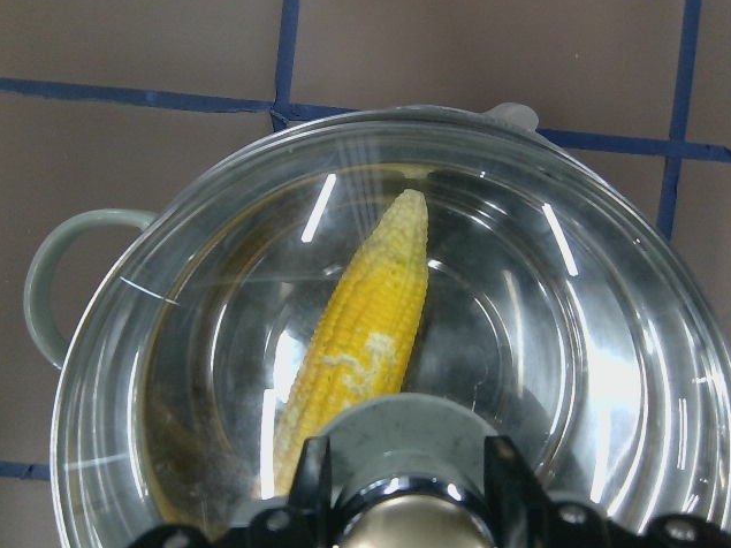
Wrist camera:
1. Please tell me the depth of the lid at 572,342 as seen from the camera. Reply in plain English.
From the lens, the lid at 572,342 is about 27.1 centimetres away.
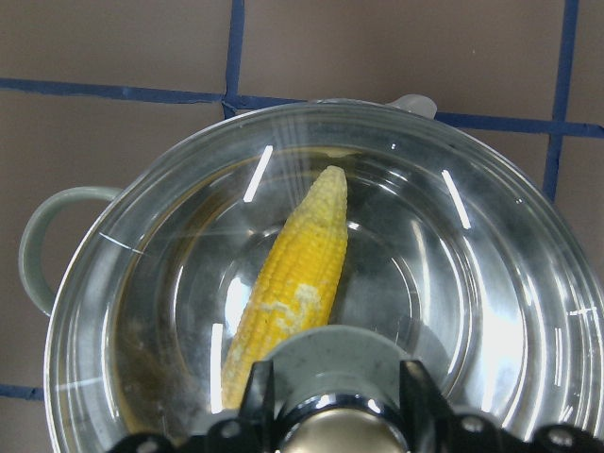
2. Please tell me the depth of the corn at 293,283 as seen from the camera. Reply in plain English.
From the lens, the corn at 293,283 is about 23.8 centimetres away.
